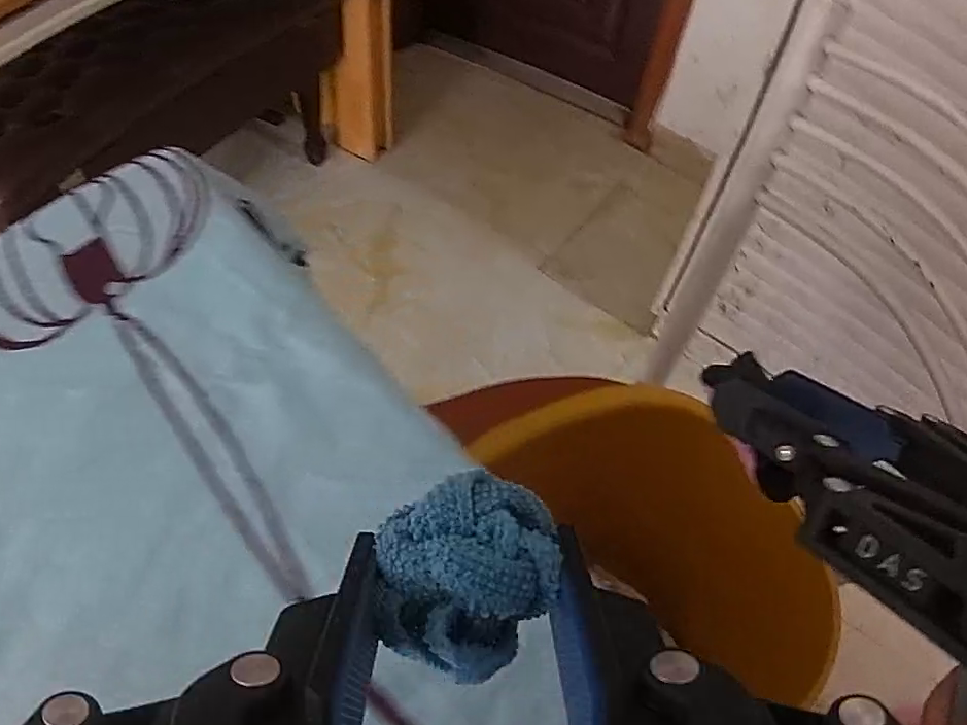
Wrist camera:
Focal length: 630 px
Is the yellow bin located at (x=666, y=486) closer to the image's left edge than to its right edge?
A. no
B. yes
-> A. no
Placing a thin print of this photo face up on a lightbox and looking down, which side would the light blue cloth located at (x=47, y=467) appear on: left or right?
A. left
B. right
-> A. left
